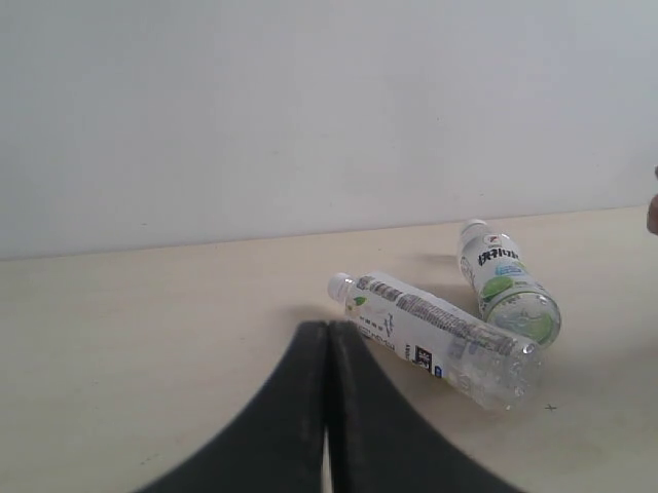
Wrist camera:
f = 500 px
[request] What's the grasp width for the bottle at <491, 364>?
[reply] 0.057 m
